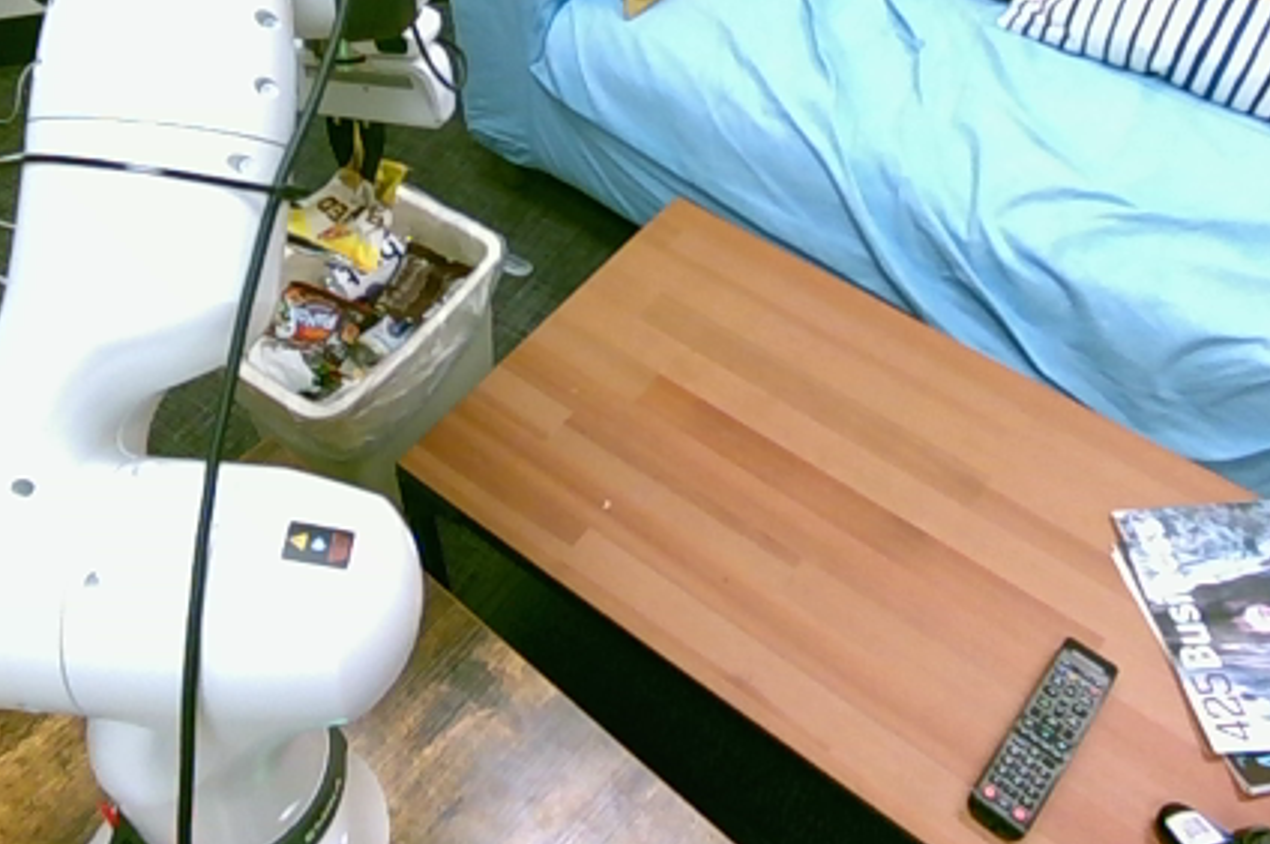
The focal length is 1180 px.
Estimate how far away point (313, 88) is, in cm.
115.2
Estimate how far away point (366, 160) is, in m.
1.193
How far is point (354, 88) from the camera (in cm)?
114.0
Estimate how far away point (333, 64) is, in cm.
111.5
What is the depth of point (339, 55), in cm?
109.5
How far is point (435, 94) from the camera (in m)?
1.116
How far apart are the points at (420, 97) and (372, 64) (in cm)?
5.4
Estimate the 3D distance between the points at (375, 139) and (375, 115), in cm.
3.7
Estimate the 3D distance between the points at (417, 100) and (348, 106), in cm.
7.4
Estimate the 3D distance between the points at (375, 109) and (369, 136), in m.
0.038
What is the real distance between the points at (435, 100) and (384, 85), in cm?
5.4
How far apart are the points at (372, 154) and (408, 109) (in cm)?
7.6
